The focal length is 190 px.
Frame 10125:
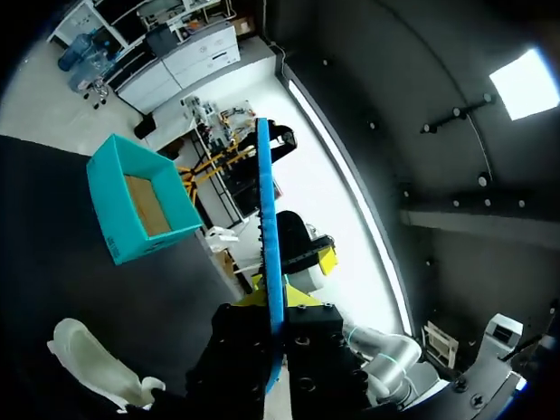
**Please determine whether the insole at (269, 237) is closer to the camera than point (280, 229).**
yep

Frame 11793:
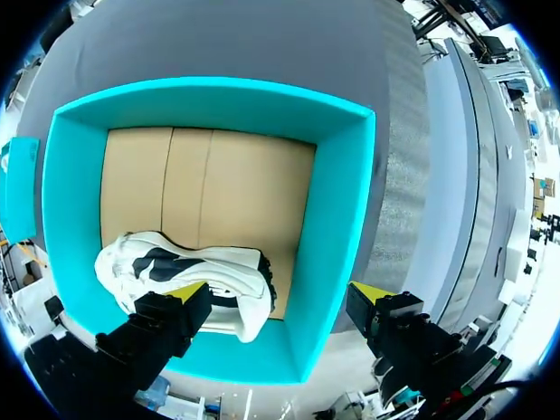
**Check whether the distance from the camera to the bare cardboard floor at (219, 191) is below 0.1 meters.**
nope

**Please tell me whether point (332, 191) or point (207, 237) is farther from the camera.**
point (207, 237)

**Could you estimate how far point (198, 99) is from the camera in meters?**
0.13

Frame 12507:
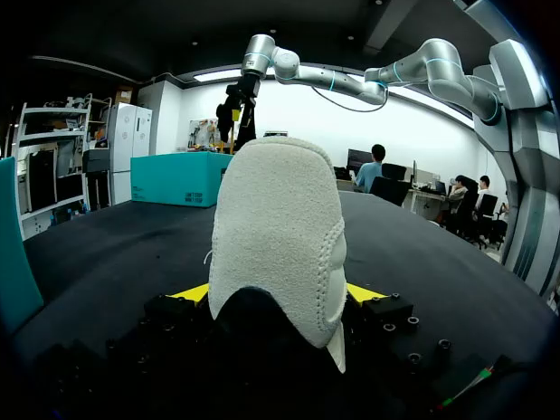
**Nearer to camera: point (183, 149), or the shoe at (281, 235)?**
shoe at (281, 235)

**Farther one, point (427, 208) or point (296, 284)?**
point (427, 208)

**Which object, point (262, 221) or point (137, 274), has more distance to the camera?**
point (137, 274)

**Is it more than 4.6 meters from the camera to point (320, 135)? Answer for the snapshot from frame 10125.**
nope

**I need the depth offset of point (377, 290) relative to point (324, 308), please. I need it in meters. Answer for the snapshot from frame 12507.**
0.10

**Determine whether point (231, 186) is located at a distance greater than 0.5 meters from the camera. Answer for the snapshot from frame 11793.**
nope

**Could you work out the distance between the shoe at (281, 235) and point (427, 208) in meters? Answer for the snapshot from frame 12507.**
3.55

